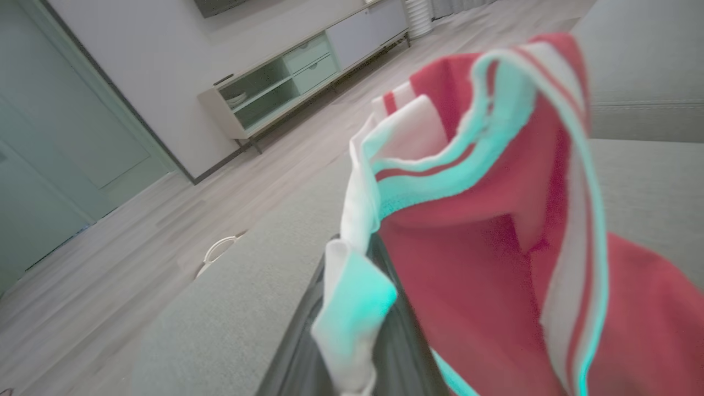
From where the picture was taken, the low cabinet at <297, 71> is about 7 feet away.
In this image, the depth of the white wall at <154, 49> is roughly 5 feet.
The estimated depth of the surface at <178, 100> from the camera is 6 feet.
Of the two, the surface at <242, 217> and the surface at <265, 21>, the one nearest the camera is the surface at <242, 217>.
